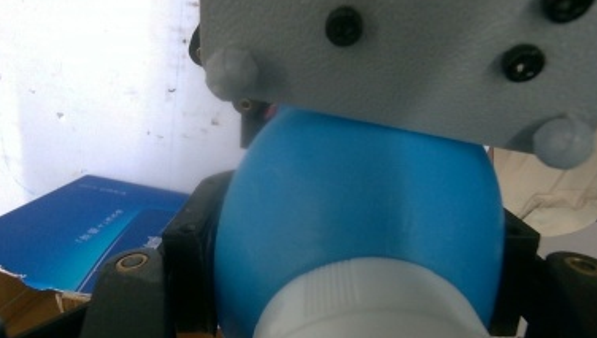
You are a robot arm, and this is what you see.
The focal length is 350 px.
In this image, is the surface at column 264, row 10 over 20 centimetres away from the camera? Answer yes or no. No
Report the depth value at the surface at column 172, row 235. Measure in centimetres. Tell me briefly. I'd estimate 7.7 centimetres.
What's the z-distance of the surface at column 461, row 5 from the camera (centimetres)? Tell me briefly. It's roughly 5.6 centimetres from the lens.
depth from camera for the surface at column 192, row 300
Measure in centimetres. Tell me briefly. The camera is 7.9 centimetres from the surface at column 192, row 300.
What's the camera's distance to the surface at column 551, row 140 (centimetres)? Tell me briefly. 6.3 centimetres.
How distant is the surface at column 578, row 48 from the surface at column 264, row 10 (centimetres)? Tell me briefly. Somewhere around 5.4 centimetres.
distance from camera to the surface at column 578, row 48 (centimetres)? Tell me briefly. It's roughly 5.8 centimetres from the lens.
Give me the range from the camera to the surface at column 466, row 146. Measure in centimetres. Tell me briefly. Maybe 7.4 centimetres.
